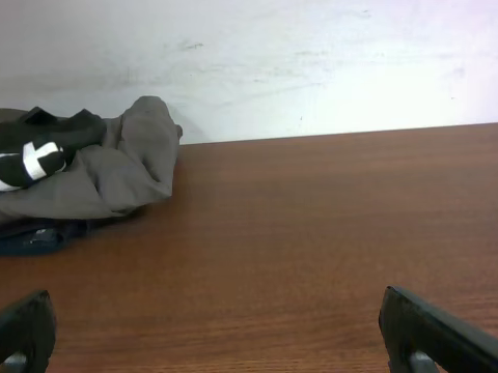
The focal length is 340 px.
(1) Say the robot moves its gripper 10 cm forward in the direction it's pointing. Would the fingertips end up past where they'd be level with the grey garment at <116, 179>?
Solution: no
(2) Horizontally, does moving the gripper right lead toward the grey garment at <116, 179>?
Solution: no
